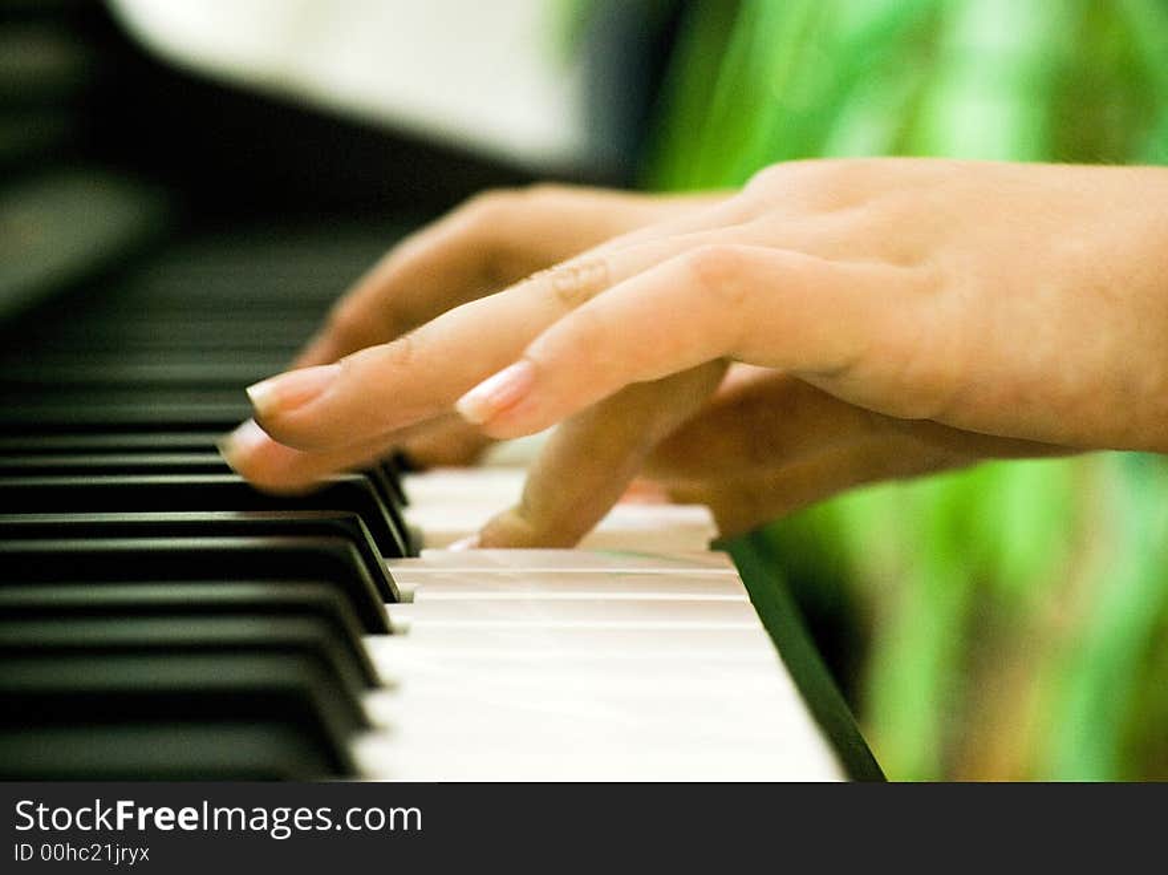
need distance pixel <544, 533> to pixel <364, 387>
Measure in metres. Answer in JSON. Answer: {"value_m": 0.037}
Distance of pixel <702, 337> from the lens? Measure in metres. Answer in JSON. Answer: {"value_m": 0.269}
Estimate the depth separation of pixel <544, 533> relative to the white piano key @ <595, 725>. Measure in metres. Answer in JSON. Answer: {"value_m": 0.060}
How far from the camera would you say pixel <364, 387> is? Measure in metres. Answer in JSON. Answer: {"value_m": 0.274}
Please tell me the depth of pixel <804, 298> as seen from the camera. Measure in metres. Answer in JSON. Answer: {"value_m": 0.274}
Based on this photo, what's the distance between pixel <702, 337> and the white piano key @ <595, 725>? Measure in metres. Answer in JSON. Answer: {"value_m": 0.058}
